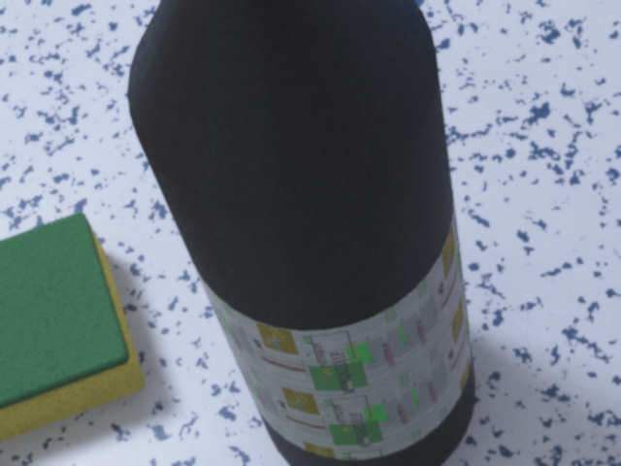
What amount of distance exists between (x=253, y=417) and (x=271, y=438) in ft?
0.051

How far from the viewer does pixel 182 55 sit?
1.351 feet

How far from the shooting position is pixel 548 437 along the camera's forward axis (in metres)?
0.630

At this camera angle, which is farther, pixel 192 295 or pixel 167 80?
pixel 192 295

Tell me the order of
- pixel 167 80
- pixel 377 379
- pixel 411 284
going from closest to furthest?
pixel 167 80, pixel 411 284, pixel 377 379

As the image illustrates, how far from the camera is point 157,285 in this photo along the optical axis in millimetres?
686

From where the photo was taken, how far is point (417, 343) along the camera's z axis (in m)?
0.527

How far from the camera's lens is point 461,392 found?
0.600 metres

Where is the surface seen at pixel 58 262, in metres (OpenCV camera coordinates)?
(-0.104, 0.012, 0.659)

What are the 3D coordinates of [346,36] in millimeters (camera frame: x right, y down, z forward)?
(9, -51, 409)

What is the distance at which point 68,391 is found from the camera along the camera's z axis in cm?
64.2

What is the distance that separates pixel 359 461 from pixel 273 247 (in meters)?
0.174

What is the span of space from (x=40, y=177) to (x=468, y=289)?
0.665 feet

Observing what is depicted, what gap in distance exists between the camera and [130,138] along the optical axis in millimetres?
725

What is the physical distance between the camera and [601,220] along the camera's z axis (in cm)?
67.2

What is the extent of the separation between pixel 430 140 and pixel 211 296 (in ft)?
0.346

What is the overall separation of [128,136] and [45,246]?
8.4 cm

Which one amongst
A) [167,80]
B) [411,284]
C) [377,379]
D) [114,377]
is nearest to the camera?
[167,80]

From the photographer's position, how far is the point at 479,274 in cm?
66.8

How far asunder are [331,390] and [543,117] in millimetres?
216

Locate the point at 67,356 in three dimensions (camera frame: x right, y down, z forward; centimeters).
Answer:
(-9.7, 5.0, 63.7)
